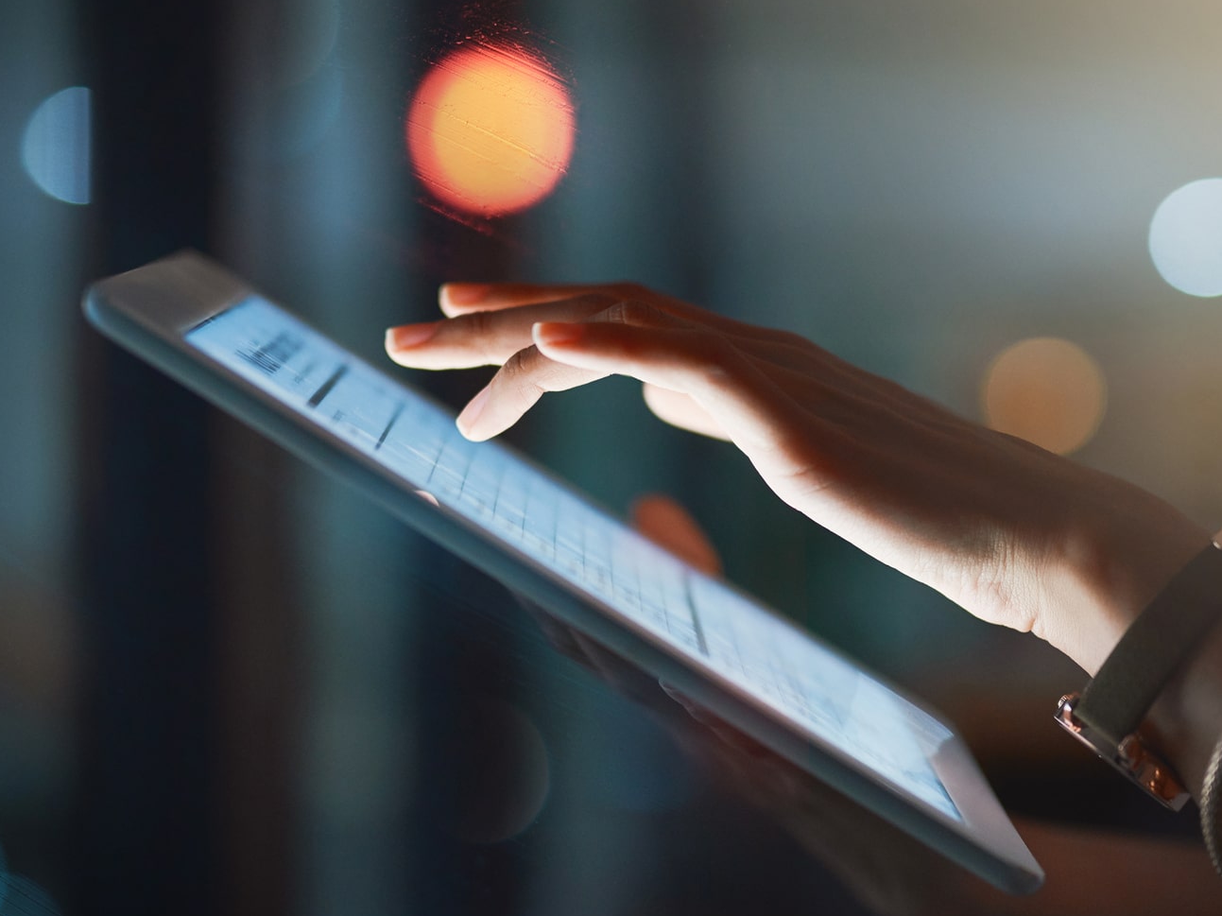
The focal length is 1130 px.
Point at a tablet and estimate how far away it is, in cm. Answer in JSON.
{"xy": [566, 557], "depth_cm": 24.5}
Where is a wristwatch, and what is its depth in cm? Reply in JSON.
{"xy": [1174, 647], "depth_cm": 24.9}
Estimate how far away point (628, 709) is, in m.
0.333
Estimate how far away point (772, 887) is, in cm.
34.5
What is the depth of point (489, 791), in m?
0.331
